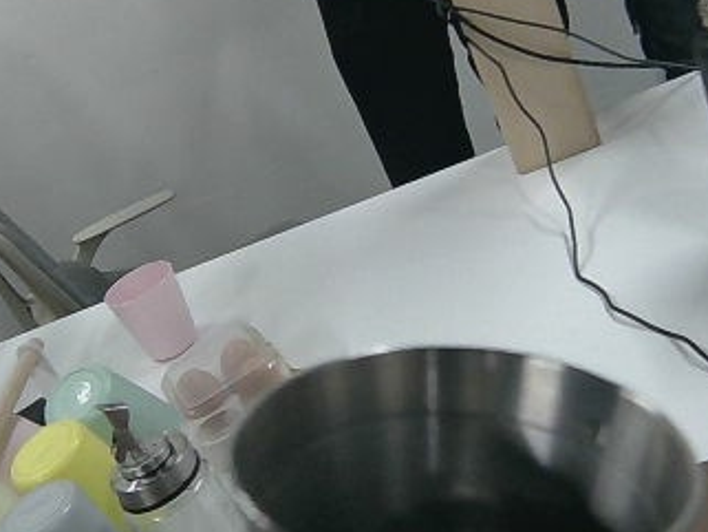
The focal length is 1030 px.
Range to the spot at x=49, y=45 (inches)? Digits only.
89.9
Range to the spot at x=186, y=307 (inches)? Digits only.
41.8
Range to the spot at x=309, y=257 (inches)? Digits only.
44.6
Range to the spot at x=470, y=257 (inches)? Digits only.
39.0
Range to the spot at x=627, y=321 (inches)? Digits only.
31.9
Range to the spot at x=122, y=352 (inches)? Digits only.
44.0
